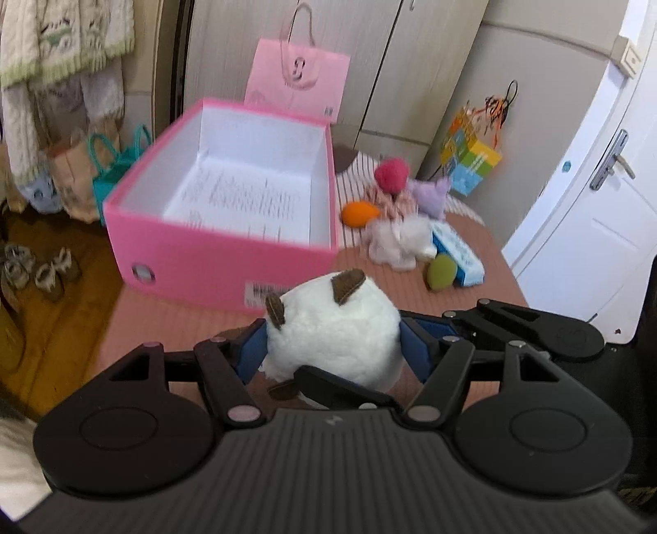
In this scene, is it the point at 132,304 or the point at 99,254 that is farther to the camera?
the point at 99,254

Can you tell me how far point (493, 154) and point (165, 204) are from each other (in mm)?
876

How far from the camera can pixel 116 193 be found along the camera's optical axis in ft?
0.714

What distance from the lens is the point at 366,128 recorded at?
3.863ft

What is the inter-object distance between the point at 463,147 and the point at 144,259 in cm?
92.9

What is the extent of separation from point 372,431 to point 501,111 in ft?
3.417

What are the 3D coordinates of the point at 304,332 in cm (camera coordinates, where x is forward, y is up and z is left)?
(12.7, -3.3, 1.1)

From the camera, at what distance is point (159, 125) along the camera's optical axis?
1110 mm

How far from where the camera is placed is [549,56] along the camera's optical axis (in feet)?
1.964

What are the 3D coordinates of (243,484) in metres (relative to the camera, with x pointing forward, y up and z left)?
(0.040, -0.040, 0.015)

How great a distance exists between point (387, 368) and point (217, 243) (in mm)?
161

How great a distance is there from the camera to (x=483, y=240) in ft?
1.778

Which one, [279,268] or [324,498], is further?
[279,268]

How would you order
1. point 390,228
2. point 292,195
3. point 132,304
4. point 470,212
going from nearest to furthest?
1. point 132,304
2. point 390,228
3. point 292,195
4. point 470,212

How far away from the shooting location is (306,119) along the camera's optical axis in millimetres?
434

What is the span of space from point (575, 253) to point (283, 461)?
117.5 cm

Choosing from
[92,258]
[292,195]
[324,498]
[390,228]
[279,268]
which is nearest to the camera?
[324,498]

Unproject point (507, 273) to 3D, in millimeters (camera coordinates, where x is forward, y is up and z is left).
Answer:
(493, -38, -321)

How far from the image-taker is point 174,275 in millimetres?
253

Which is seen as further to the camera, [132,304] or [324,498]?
[132,304]

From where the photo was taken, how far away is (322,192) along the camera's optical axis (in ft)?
1.149

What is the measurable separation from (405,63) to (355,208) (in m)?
0.902

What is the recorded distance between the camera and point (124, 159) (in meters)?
0.941
